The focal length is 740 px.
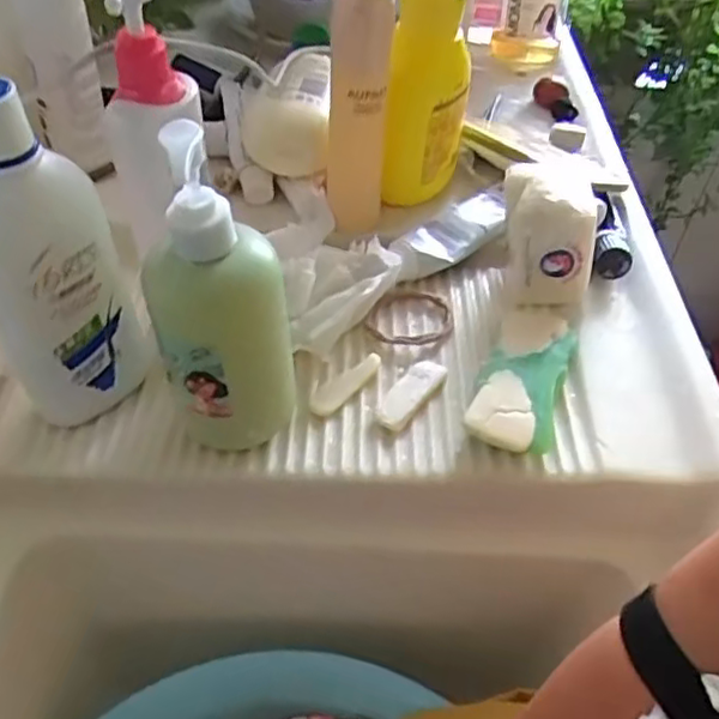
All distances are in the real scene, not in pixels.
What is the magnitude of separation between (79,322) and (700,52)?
42.37 inches

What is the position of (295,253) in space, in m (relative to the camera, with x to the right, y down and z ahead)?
(-0.046, -0.076, 0.530)

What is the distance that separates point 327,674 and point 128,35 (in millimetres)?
395

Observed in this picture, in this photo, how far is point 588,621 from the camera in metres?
0.487

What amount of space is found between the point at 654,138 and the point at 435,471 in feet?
3.265

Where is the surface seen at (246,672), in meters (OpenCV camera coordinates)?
(-0.073, 0.203, 0.481)

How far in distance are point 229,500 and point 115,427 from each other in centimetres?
8.5

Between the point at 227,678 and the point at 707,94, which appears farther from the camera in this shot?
the point at 707,94

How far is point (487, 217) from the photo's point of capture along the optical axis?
1.902 feet

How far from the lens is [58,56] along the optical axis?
1.744 feet

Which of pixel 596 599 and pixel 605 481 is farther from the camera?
pixel 596 599

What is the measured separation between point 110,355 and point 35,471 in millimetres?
81

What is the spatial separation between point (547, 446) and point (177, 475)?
21.4cm

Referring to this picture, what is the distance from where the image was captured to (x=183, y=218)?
0.339m

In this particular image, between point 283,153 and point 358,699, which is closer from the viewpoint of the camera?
point 358,699

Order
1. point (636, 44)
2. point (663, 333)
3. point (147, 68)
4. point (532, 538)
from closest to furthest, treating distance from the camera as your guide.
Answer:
point (147, 68), point (532, 538), point (663, 333), point (636, 44)

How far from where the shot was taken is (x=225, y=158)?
0.614 metres

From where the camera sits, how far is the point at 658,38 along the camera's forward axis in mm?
1058

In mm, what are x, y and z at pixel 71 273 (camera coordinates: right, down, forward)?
(-150, -44, 386)

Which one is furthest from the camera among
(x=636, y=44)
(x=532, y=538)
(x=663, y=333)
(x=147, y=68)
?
(x=636, y=44)

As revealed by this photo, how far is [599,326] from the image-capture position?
508 millimetres

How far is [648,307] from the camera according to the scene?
0.525 metres

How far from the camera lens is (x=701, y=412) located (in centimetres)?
44.7
